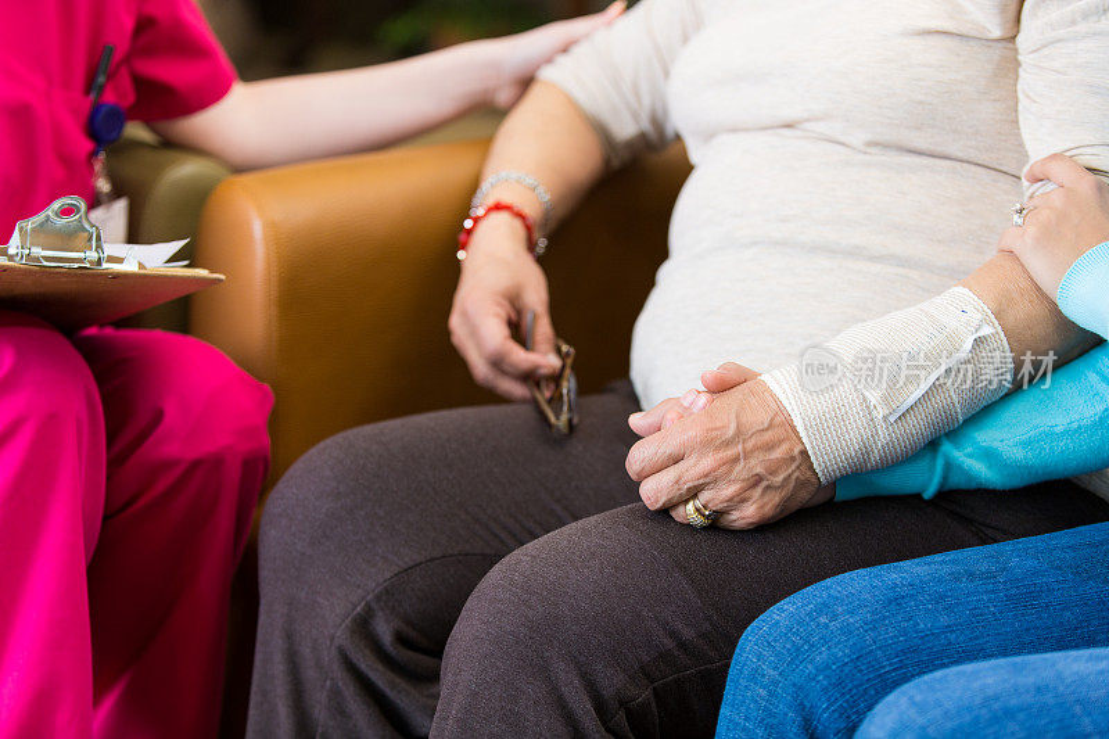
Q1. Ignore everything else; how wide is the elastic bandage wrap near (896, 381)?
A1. 0.3 feet

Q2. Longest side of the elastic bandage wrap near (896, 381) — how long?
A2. 0.5 feet

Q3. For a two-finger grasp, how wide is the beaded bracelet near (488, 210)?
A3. 0.2 feet

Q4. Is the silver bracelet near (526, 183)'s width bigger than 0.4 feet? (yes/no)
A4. no

